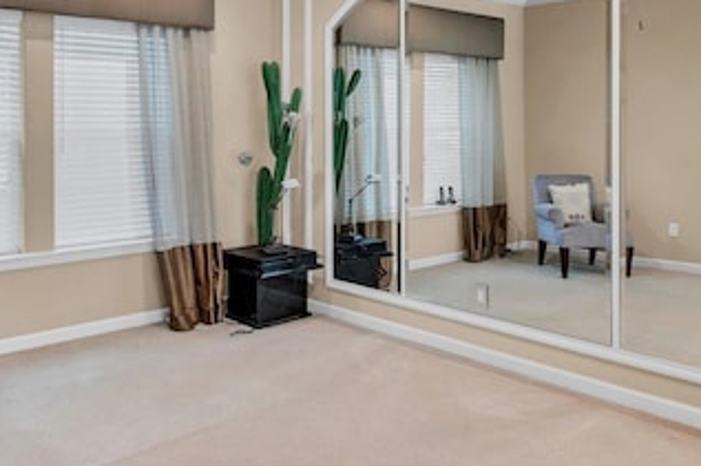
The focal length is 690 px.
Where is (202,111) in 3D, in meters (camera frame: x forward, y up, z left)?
(4.70, 0.86, 1.05)

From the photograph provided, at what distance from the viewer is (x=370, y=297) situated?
4.87 metres

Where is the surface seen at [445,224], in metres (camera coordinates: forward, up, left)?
(4.51, 0.07, -0.58)

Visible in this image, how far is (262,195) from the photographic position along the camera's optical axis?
5.04 meters

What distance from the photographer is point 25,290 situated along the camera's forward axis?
4114mm

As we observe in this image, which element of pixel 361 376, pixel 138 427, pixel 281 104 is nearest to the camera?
pixel 138 427

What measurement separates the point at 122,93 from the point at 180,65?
0.46 metres

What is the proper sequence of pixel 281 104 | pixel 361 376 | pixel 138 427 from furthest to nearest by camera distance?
pixel 281 104, pixel 361 376, pixel 138 427

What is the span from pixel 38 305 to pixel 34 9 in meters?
1.84

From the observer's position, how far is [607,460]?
3.11 m

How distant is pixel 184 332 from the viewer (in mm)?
4633

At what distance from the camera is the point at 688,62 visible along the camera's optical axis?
336 centimetres

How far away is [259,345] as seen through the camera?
4434mm

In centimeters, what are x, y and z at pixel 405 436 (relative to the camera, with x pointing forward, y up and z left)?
(325, -89, -22)

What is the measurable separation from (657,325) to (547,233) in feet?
2.32

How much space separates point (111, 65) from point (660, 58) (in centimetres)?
320

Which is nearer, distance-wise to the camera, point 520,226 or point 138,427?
point 138,427

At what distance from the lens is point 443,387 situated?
3840 mm

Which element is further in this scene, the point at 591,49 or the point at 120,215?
the point at 120,215

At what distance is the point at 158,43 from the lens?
14.7 ft

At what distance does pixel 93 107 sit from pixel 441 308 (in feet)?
8.42

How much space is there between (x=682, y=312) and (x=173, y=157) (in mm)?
3076

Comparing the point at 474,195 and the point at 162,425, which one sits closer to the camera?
the point at 162,425
